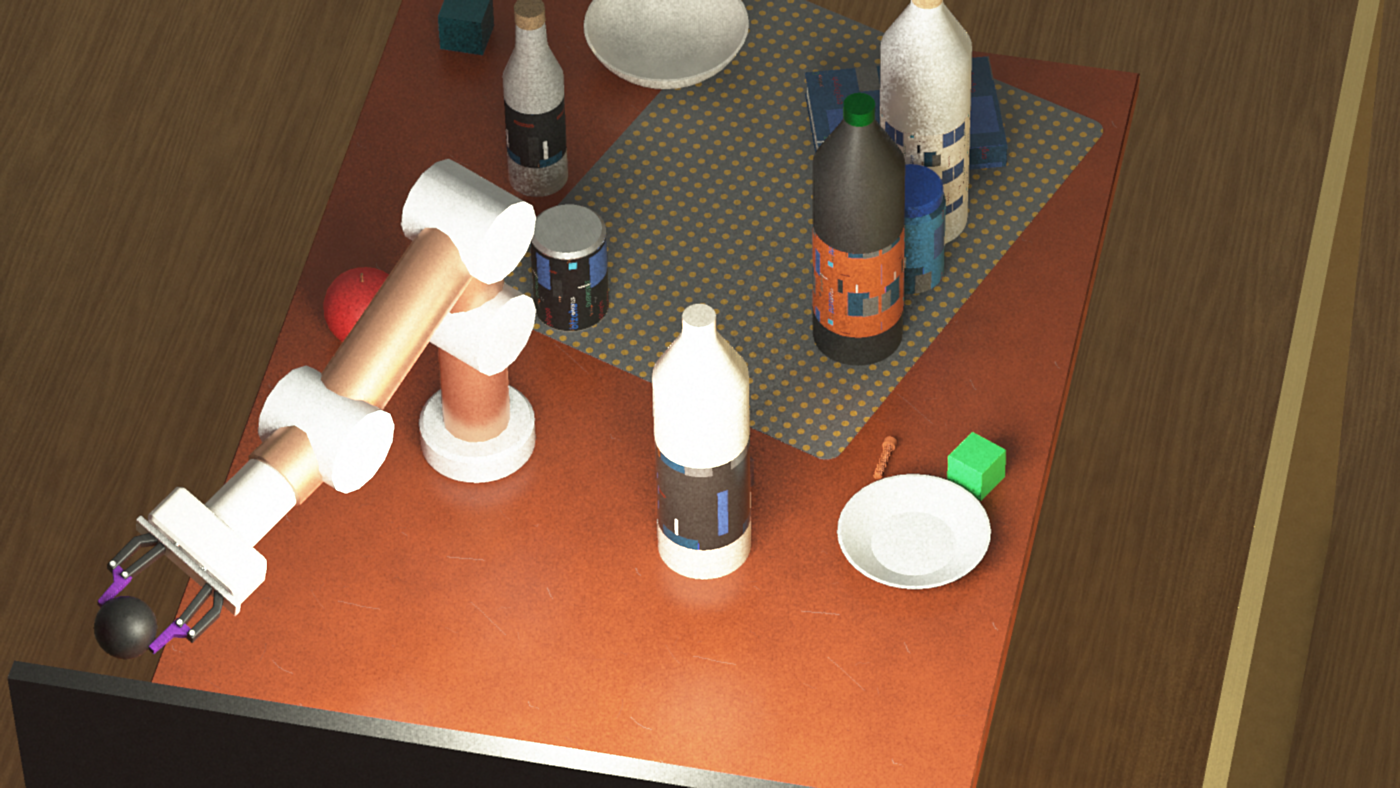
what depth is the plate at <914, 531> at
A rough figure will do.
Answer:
roughly 5.3 meters
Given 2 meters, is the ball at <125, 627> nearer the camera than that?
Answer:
no
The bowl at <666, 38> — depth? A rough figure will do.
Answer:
roughly 5.7 meters
